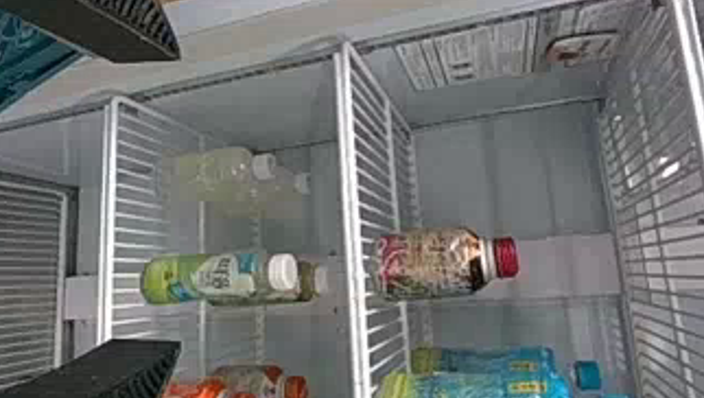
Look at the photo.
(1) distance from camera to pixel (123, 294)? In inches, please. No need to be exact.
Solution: About 21 inches from the camera.
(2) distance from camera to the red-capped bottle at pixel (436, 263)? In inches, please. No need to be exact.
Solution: About 17 inches from the camera.
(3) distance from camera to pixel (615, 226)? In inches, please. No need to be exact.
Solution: About 25 inches from the camera.
